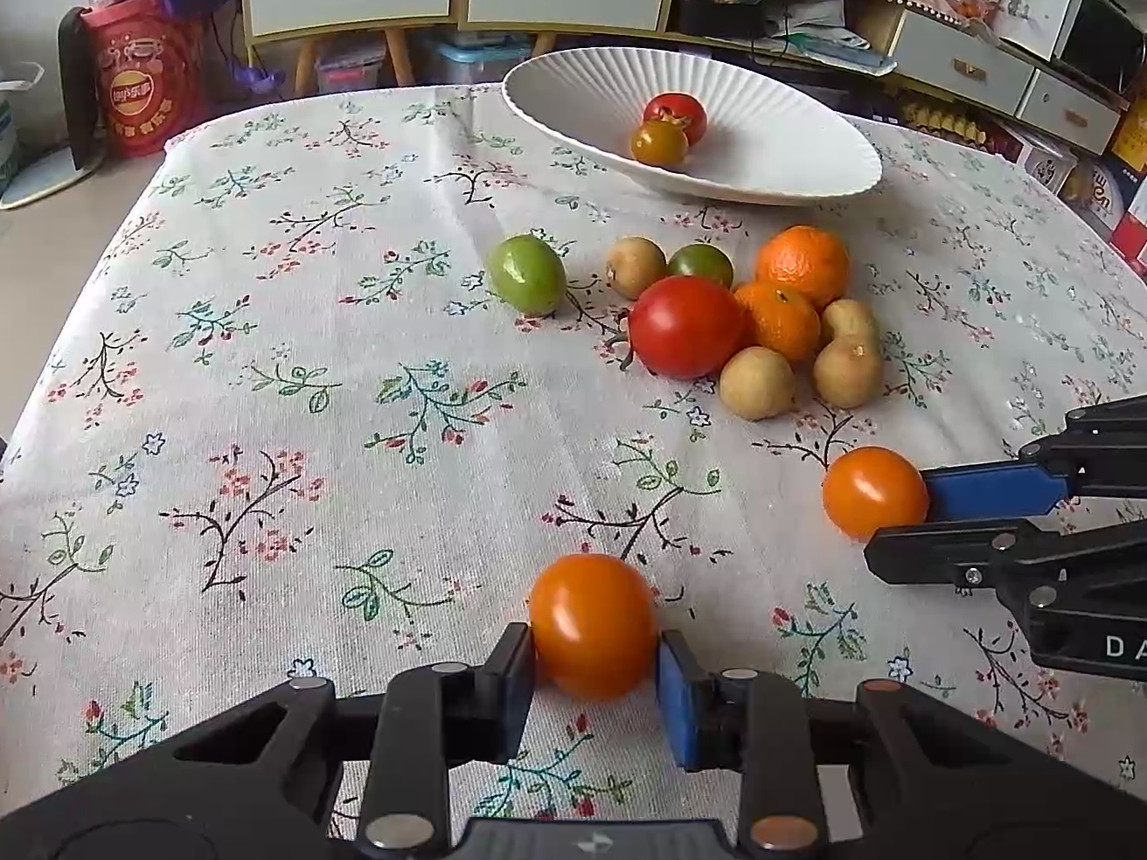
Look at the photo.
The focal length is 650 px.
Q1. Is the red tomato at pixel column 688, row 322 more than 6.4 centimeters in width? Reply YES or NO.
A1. NO

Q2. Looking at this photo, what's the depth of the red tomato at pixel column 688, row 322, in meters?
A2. 0.208 meters

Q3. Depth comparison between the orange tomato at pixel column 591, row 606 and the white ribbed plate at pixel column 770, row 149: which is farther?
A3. the white ribbed plate

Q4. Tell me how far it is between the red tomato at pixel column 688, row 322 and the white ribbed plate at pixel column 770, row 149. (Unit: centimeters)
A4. 21.0 centimeters

